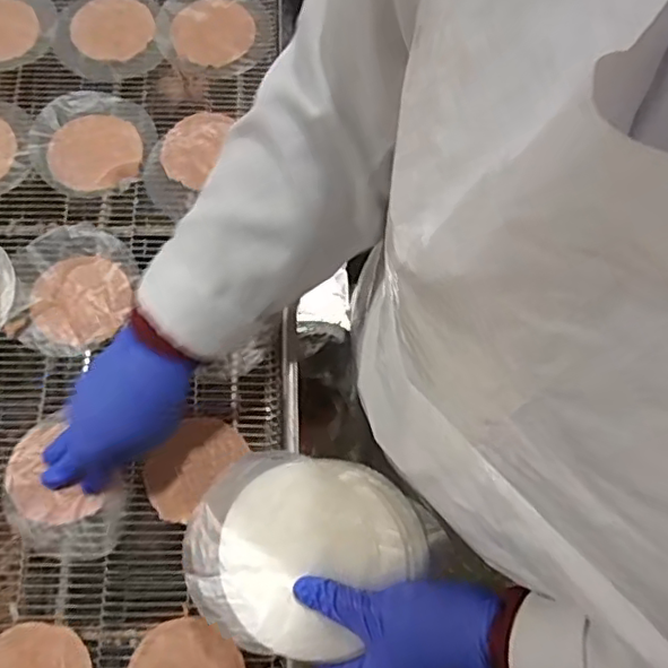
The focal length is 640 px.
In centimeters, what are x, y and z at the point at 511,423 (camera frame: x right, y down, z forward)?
(5.9, 3.0, 22.2)

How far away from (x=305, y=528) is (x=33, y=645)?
228mm

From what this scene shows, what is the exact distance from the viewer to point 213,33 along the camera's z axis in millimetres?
650

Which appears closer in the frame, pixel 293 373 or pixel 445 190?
pixel 445 190

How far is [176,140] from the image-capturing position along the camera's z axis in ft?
2.00

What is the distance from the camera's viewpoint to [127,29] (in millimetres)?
643

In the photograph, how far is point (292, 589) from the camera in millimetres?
432

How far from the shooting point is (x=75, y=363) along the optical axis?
544 millimetres

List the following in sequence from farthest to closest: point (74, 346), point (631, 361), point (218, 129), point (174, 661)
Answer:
1. point (218, 129)
2. point (74, 346)
3. point (174, 661)
4. point (631, 361)

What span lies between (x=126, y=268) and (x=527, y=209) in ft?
1.61

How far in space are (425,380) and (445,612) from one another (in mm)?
201

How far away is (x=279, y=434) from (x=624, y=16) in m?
0.45

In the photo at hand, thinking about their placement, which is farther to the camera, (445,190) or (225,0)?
(225,0)

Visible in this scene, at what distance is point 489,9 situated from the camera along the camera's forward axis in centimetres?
18.2

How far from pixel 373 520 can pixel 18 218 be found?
42.5 cm

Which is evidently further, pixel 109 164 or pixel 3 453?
pixel 109 164

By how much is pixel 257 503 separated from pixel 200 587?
6.3 centimetres

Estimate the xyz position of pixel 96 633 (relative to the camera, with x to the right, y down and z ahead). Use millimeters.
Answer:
(-180, 226, 487)

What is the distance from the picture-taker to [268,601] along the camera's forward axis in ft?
1.40

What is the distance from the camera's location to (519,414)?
213 mm

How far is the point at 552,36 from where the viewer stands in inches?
6.26

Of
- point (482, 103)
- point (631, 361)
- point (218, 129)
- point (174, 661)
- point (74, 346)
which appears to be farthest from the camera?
point (218, 129)

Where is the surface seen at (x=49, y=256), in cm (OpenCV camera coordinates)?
(-26.3, -7.2, 57.3)
